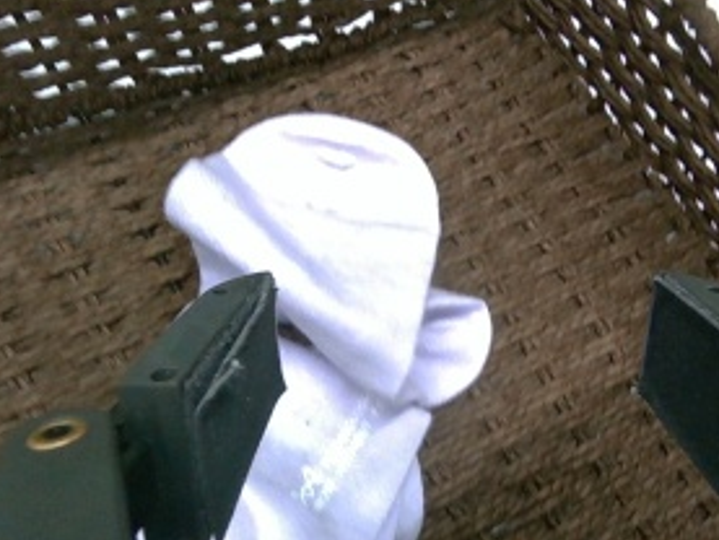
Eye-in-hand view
### What is the direct line distance between the surface at 294,429 and the sock seen at 330,312? Round it. Tell me briefly.
That's roughly 4 centimeters.

### At what distance from the camera does the sock seen at 330,312 appear? Round it. Tell me briefly.
I'd say 16 centimeters.

### I want to know how far the surface at 320,385 is from the camera. Round it. Tell me briefly.
I'd estimate 17 centimeters.

### Estimate depth: the surface at 294,429. Round it. Tell me briefly.
I'd estimate 16 centimeters.

### Distance of the surface at 170,99 from the lens? Round it. Tell me briefly.
I'd say 22 centimeters.

### For the log: distance between the surface at 193,9 and the surface at 107,271? Round it. Tell me briefly.
I'd say 10 centimeters.

### So how far away from us is the surface at 193,9 in this picture? Round it. Tell me briefly.
Looks like 20 centimeters.

